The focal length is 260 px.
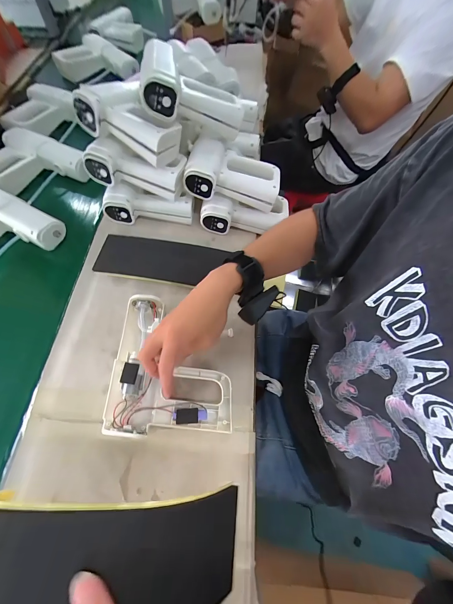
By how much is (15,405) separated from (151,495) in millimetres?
391

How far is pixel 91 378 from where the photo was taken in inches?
16.08

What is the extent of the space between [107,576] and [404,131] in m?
1.127

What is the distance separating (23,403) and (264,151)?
1.063 m

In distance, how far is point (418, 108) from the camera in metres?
0.709

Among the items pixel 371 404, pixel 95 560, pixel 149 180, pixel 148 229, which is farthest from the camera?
pixel 148 229

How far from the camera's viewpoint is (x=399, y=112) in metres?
0.700

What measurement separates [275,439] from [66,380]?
0.399m

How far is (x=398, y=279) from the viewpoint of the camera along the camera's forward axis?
0.843 feet

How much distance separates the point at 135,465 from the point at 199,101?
603 millimetres

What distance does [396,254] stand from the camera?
0.890 feet

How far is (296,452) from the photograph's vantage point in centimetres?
48.9

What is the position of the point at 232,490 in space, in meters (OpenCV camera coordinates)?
(0.007, 0.217, 0.295)

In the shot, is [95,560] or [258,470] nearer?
[95,560]

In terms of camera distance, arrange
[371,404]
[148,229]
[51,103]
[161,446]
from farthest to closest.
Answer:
1. [51,103]
2. [148,229]
3. [161,446]
4. [371,404]

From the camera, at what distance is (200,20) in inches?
30.19

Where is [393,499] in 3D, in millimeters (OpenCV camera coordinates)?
(185, 219, 285)

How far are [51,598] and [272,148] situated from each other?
3.805ft

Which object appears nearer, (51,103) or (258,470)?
(258,470)

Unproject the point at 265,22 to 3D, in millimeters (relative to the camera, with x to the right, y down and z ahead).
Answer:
(132, -956, 878)

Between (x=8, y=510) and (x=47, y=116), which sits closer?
(x=8, y=510)

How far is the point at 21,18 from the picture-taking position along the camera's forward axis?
33.38 inches

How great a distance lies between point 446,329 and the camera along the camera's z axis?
216mm
